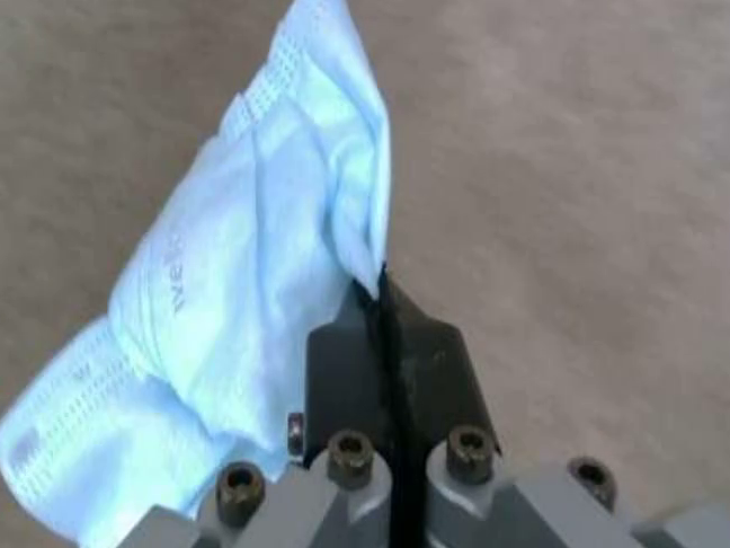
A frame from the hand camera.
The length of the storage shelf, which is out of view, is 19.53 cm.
Input: Hey, which is nearer the camera, point (395, 12) or the mask at (234, 290)?
Output: The mask at (234, 290)
Input: Report the depth value at point (404, 475). (Unit: mm) Say it as you would aloud.
Output: Ninety-nine millimetres
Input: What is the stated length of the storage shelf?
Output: 19.53 cm
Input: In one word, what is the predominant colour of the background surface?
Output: Brown
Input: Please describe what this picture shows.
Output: The picture shows a crumpled light blue face mask at the tips of a dark two-fingered gripper, against a blurred brownish surface.
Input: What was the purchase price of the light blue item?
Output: The price of the item cannot be determined from the photograph.
